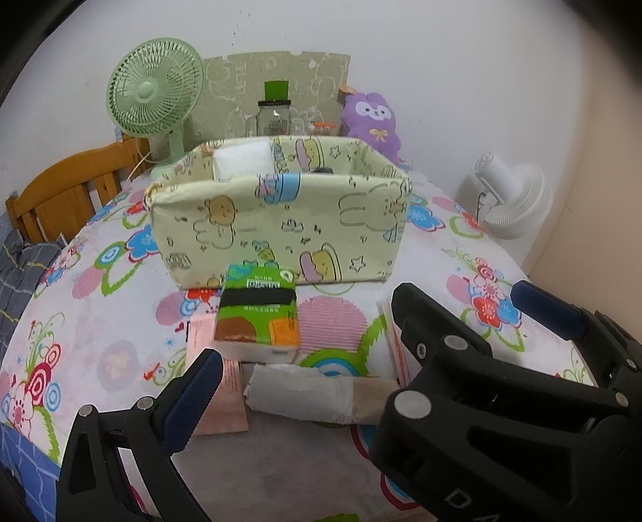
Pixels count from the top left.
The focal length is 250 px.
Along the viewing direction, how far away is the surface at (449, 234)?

30 cm

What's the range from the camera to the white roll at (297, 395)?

12 cm

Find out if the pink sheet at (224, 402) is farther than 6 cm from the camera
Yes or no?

yes

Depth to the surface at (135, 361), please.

14 cm

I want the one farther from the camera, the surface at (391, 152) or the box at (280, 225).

the surface at (391, 152)

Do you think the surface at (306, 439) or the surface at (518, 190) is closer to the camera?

the surface at (306, 439)

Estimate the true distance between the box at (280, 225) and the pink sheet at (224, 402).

12 cm

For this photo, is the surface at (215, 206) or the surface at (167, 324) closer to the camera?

the surface at (215, 206)

